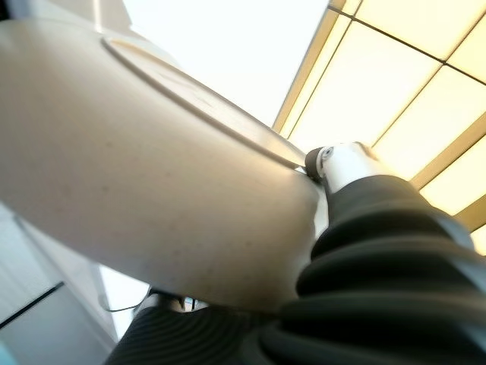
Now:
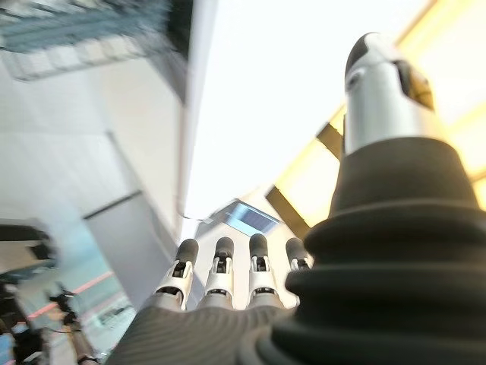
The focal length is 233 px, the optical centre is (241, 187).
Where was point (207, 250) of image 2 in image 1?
hidden
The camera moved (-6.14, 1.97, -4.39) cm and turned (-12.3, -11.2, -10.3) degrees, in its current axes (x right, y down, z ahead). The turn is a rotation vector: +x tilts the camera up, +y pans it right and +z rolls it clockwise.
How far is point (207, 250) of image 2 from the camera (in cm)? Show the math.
Same point in image 1: hidden, so can't triangulate
Estimated depth ≈ 107.6 cm
